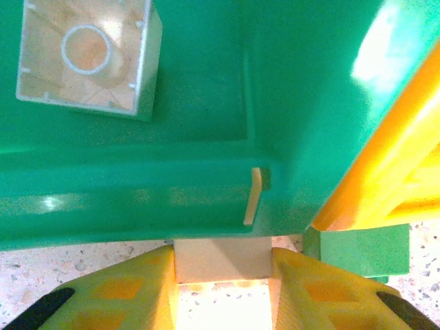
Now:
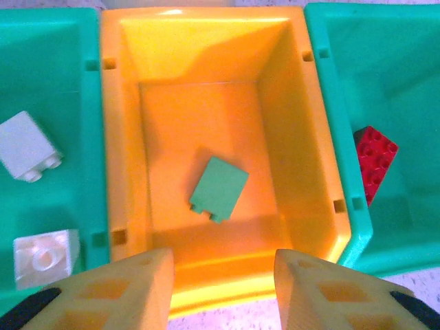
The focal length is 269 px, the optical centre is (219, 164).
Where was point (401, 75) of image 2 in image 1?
out of view
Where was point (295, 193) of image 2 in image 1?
out of view
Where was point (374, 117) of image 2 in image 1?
out of view
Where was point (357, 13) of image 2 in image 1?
out of view
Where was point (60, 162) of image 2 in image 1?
out of view
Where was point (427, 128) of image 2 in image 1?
out of view
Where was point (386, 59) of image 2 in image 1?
out of view
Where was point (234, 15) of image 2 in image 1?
out of view
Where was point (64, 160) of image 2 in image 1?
out of view
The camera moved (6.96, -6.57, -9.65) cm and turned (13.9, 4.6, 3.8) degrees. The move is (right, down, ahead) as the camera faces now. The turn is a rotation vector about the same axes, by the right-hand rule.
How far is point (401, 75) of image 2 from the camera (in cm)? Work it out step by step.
Match in image 1: out of view, so can't triangulate
Depth ≈ 23.0 cm
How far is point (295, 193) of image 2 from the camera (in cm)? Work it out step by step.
Match in image 1: out of view, so can't triangulate
Depth ≈ 18.3 cm
